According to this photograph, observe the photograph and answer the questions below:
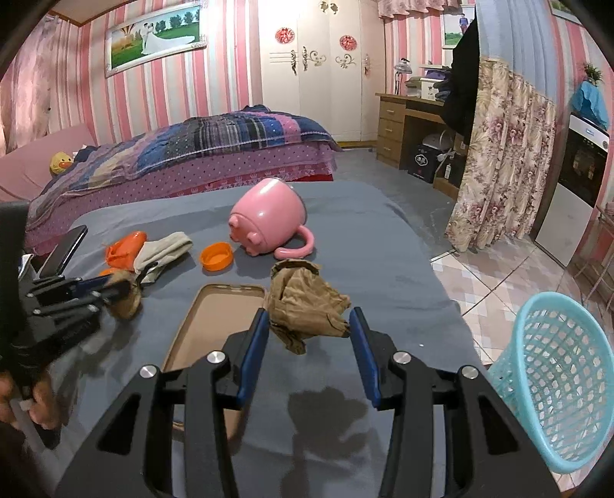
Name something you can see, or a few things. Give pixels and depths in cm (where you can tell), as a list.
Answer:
- crumpled brown paper (302, 303): 12.1 cm
- turquoise basket (556, 383)
- grey table (368, 245): 28.1 cm

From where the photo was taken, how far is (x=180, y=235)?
264 mm

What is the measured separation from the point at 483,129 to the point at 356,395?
1.025 meters

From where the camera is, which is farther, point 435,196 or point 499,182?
point 435,196

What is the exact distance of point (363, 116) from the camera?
2.519 metres

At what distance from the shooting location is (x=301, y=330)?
117 millimetres

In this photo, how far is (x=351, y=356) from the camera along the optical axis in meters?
0.171

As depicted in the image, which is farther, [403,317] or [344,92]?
[344,92]

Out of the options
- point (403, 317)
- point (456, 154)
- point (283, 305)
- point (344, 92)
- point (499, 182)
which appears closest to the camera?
point (283, 305)

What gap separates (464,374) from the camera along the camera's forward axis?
0.196ft

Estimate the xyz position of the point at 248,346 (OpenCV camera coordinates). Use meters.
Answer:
(-0.023, 0.036, 0.083)

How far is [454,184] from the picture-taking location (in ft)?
5.148

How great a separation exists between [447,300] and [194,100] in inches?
123.31

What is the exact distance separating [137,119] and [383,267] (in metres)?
3.234

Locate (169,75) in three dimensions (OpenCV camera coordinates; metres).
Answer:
(-1.652, -2.106, 1.854)

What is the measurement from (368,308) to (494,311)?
917 millimetres

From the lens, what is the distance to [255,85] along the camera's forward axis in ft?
7.556

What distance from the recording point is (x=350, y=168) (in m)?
2.052
